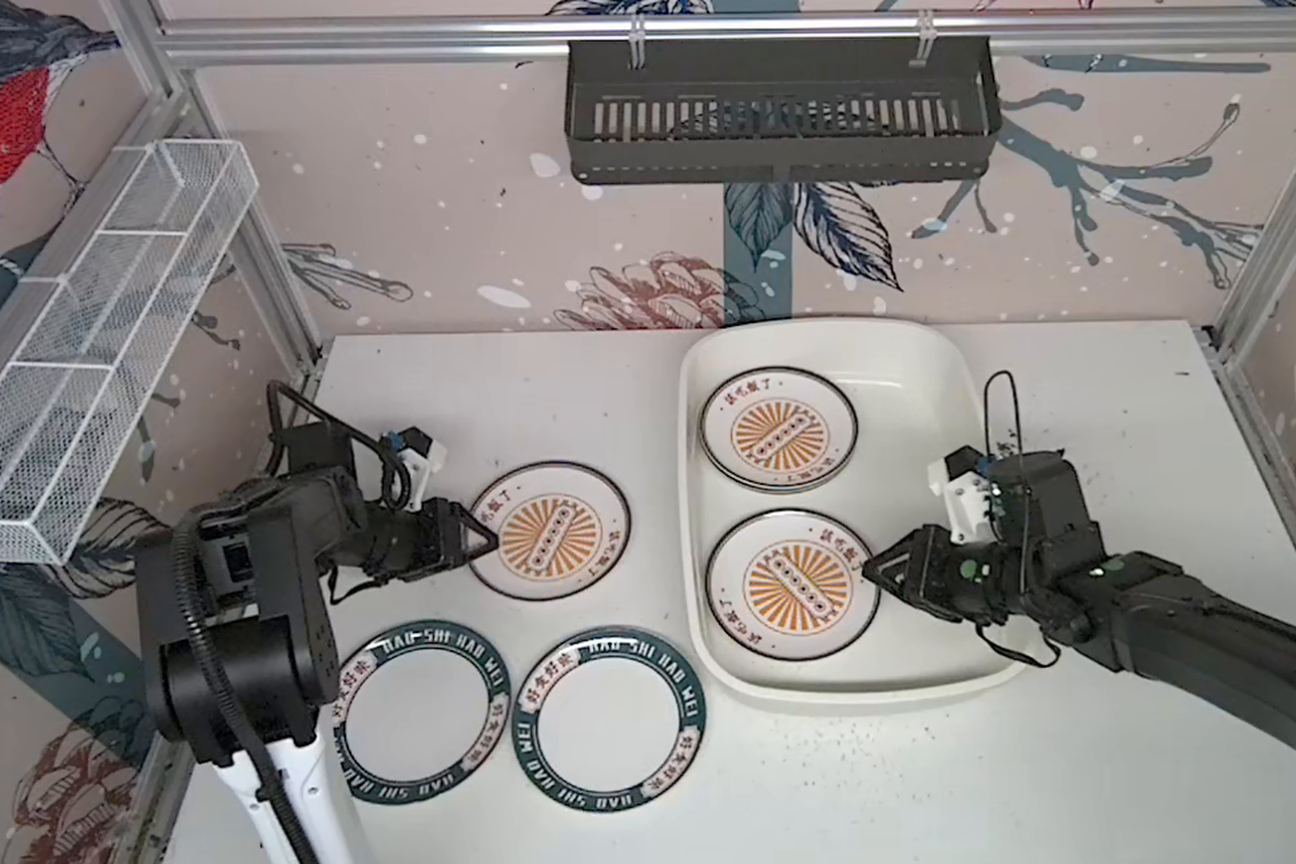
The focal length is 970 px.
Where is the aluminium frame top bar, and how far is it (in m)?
(183, 36), 0.944 m
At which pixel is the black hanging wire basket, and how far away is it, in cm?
(635, 112), 95.6 cm
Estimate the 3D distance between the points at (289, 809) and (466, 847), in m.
0.311
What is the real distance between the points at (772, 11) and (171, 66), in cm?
59.1
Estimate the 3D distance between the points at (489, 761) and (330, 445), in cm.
32.0
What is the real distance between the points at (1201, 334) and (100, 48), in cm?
126.6
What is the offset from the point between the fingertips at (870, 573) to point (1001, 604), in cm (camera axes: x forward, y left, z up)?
-12.9, -8.3, -0.5
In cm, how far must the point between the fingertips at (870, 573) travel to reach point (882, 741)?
15.9
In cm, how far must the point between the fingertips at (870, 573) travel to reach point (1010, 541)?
18.3
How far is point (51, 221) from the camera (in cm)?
83.9
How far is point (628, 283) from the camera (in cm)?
121.8
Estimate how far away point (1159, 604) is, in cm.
62.5
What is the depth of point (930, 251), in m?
1.193
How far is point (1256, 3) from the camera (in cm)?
94.6
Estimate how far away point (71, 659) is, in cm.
85.2
